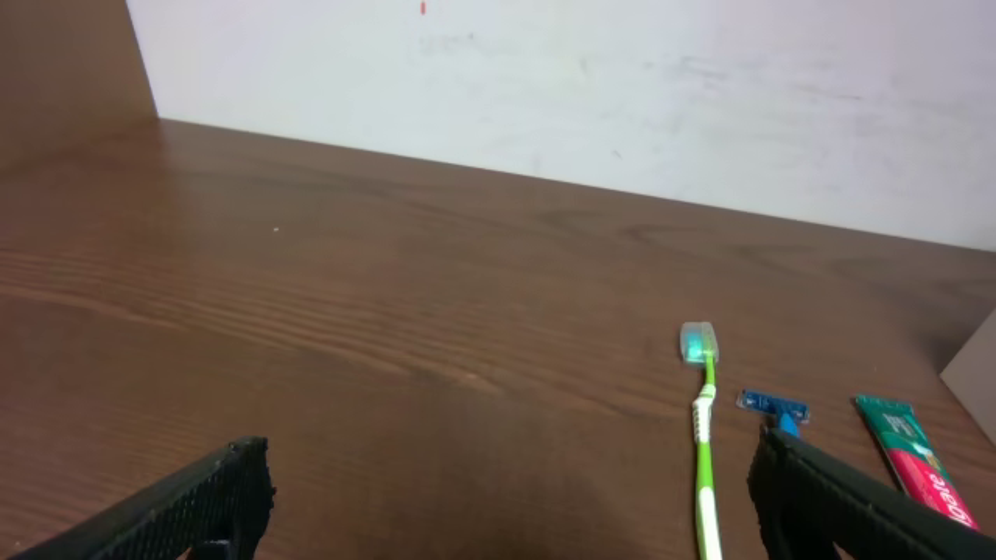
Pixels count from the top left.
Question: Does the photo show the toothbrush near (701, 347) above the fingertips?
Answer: yes

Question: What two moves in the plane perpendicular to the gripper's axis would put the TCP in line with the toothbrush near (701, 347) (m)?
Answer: 0.141 m right, 0.126 m down

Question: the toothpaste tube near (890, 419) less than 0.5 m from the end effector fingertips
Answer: yes

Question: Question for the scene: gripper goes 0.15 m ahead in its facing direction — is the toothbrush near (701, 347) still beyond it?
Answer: yes

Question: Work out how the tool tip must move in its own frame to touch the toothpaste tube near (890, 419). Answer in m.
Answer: 0.248 m right, 0.147 m down, 0.177 m forward

